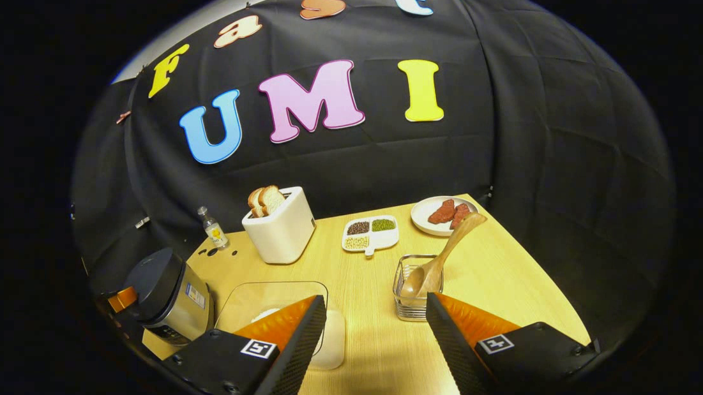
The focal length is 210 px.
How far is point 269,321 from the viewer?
0.305 ft

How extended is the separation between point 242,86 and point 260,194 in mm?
509

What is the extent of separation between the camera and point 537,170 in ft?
1.85

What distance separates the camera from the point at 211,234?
1.985 feet

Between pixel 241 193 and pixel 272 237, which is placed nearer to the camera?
pixel 272 237

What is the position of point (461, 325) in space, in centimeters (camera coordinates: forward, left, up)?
(7.7, -5.8, -7.8)

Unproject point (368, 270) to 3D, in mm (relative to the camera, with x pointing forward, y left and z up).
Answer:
(432, -36, -187)

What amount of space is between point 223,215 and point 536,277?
3.514 feet

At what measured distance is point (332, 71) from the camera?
0.59m

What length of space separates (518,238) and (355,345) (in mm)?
925

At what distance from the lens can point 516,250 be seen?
34.6 centimetres

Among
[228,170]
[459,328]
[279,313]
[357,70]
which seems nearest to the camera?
[459,328]

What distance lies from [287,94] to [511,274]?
0.87 metres

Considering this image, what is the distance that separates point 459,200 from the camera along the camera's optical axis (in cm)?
60.4

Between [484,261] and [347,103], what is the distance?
68.5 centimetres

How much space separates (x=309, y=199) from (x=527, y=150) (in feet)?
3.11

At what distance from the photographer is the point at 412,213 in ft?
1.92

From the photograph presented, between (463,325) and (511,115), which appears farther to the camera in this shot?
(511,115)

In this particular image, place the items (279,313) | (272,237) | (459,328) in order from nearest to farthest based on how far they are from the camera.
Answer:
(459,328) → (279,313) → (272,237)

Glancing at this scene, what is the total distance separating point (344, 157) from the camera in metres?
0.73

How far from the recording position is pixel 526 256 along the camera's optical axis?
1.032ft

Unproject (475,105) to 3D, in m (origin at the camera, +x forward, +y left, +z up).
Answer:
(0.682, -0.523, 0.470)

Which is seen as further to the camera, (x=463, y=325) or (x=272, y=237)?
(x=272, y=237)
